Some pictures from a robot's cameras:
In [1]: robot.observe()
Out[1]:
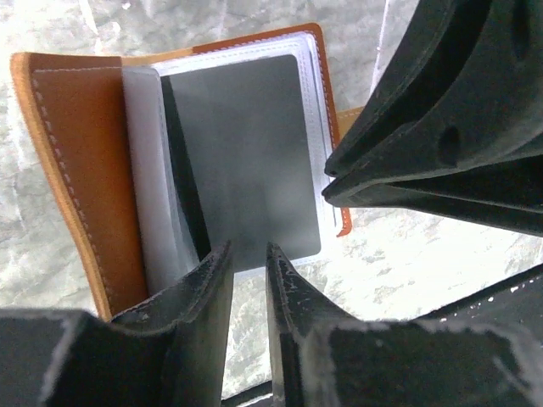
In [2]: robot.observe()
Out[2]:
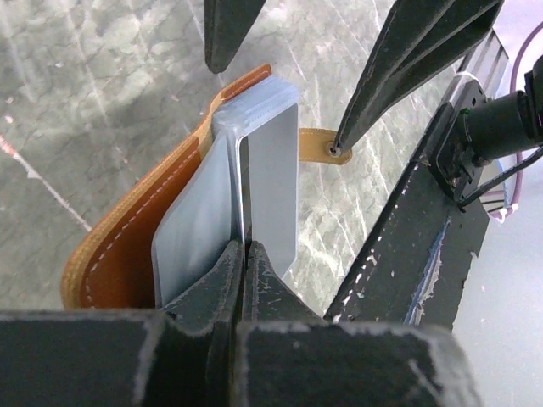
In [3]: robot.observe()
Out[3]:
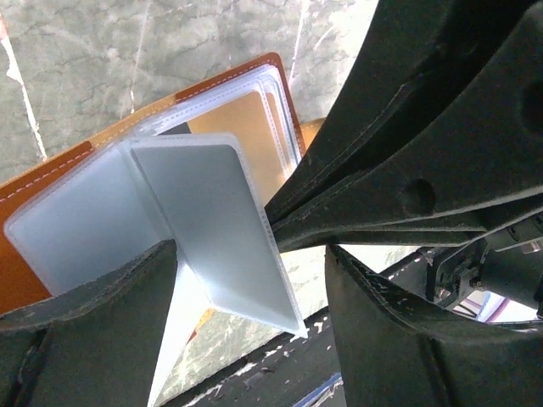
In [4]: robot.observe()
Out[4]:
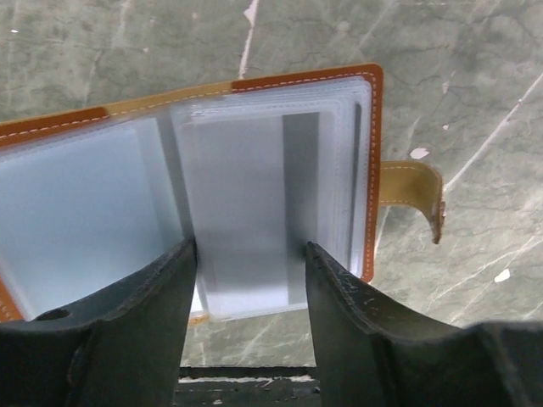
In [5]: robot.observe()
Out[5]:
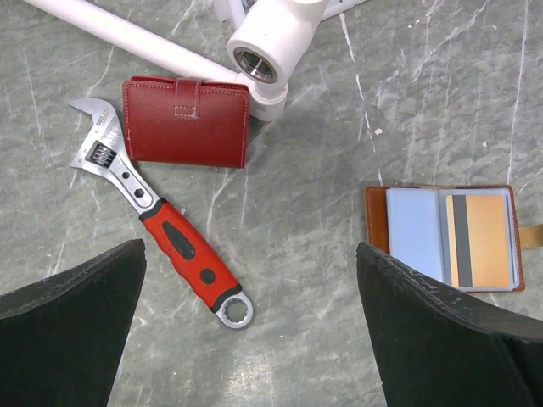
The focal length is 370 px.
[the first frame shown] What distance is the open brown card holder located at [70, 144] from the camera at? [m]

It's 0.100 meters away.

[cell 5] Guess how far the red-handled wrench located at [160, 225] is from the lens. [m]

Depth: 0.321 meters.

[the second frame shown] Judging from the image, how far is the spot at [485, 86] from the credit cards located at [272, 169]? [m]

Looks like 0.494 meters.

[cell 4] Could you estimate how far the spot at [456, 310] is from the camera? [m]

Somewhere near 0.218 meters.

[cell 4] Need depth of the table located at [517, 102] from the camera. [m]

Estimated at 0.162 meters.

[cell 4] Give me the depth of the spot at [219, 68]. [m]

The depth is 0.129 meters.

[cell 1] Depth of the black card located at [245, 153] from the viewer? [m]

It's roughly 0.145 meters from the lens.

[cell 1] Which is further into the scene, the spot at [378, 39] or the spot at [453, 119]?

The spot at [378, 39] is the more distant one.

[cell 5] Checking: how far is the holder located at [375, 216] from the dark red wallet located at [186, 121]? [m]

Close to 0.184 meters.

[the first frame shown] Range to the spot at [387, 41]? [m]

About 0.178 meters.

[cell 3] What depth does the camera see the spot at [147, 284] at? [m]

Looks like 0.110 meters.

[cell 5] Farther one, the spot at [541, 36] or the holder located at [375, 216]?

The spot at [541, 36] is the more distant one.

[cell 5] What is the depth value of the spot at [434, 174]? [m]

It's 0.365 meters away.

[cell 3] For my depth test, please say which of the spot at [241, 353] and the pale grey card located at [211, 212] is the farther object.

The spot at [241, 353] is farther.

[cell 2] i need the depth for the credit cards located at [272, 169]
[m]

Depth: 0.151 meters.

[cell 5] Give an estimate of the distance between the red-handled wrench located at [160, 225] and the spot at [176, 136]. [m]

Approximately 0.078 meters.

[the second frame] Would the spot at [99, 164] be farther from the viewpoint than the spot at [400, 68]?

yes

